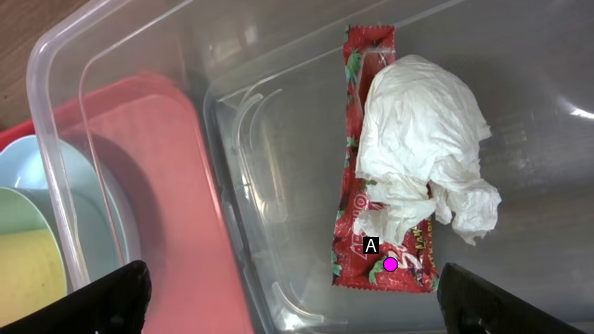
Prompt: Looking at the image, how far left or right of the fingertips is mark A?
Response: Right: 49 mm

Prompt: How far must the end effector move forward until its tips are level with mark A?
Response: 49 mm

